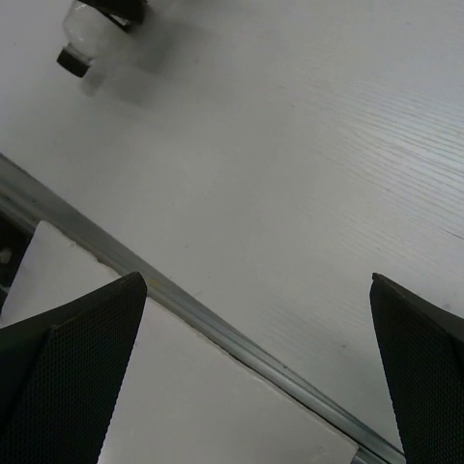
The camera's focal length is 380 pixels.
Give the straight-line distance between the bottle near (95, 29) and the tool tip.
37.5 cm

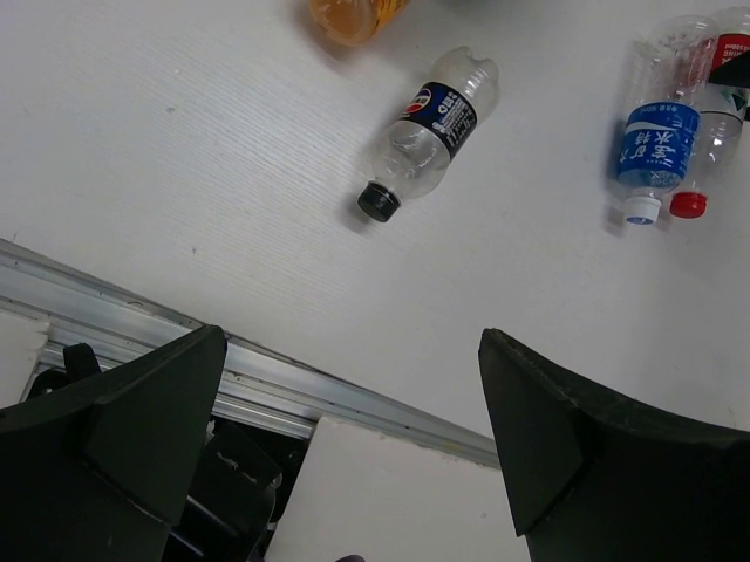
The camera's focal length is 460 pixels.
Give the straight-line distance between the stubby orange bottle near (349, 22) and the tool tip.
28.1 cm

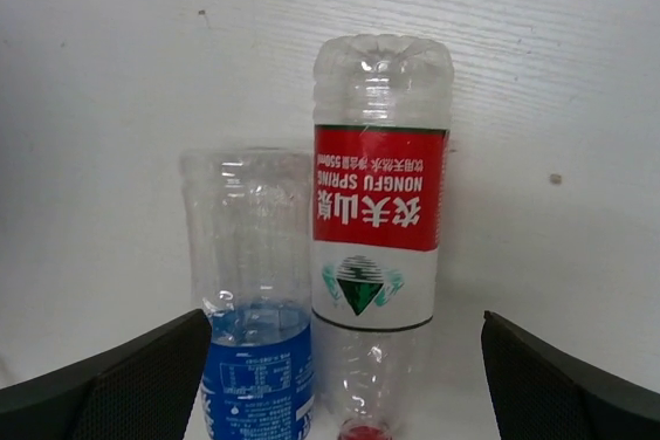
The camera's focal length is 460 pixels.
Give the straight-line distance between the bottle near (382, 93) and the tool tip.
9.7 cm

